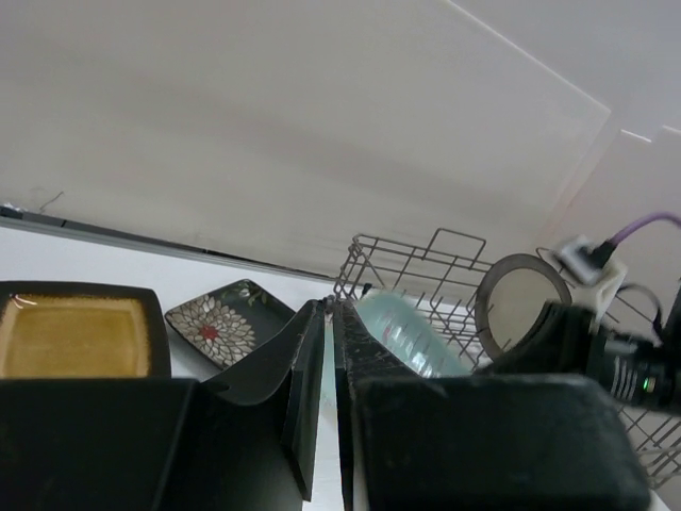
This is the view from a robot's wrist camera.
depth reading for the surface at column 177, row 133:
0.673 m
depth to the surface at column 421, row 246:
0.966 m
dist the surface at column 310, row 232 to the surface at column 434, row 33:
0.426 m
